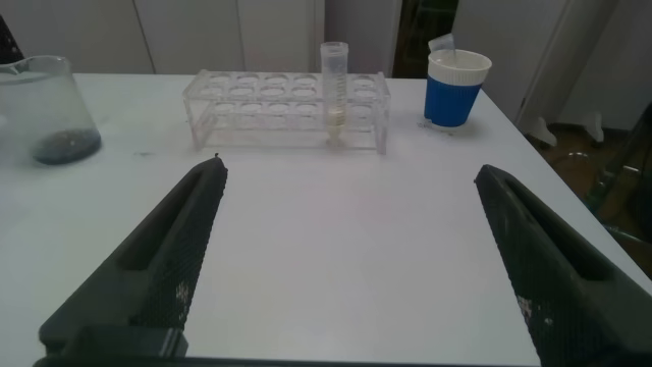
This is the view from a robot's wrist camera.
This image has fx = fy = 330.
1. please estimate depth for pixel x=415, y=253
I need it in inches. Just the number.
11.6
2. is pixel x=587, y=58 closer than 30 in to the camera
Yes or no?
No.
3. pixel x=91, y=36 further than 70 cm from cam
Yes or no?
Yes.
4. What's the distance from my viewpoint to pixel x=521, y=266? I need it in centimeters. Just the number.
9.3
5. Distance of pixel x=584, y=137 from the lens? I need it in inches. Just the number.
69.1
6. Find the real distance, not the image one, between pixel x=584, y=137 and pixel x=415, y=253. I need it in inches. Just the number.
78.5
